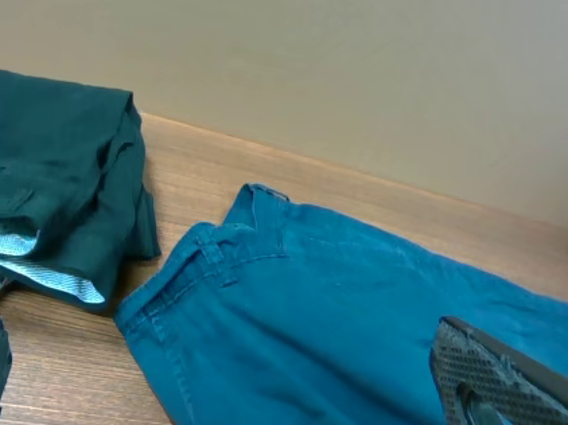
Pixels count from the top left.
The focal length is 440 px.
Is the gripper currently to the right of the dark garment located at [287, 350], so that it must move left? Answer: No.
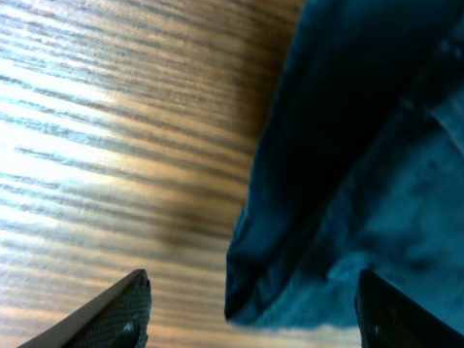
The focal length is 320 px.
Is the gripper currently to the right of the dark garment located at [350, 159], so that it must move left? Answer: No.
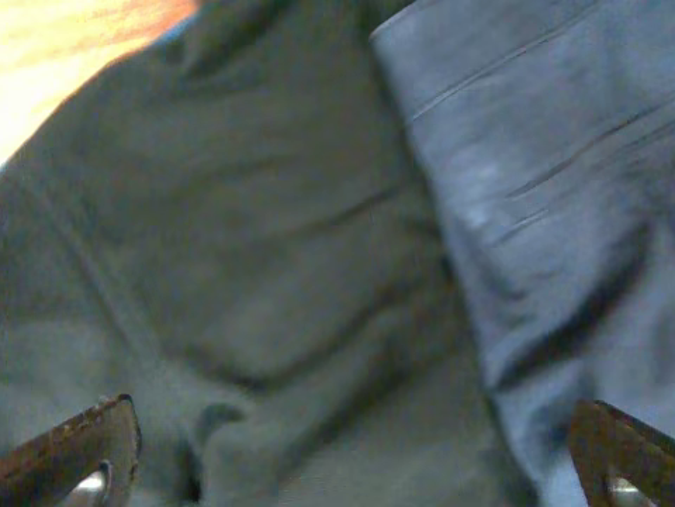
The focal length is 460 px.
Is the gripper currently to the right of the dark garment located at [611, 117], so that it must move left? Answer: No.
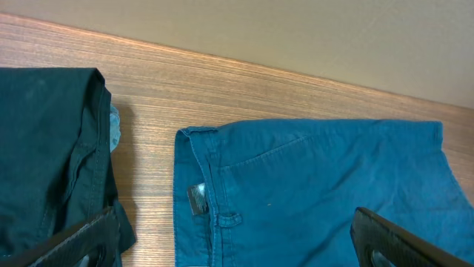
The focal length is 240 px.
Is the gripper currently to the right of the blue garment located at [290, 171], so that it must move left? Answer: No.
